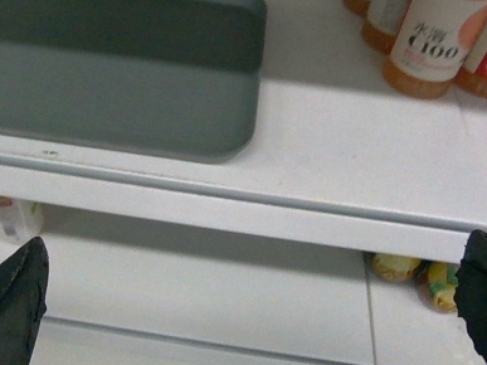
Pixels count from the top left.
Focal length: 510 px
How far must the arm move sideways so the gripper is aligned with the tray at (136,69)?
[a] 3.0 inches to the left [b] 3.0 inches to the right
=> a
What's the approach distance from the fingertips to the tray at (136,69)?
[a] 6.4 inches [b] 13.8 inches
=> b
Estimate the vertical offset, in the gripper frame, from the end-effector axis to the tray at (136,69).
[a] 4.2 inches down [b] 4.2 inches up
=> a
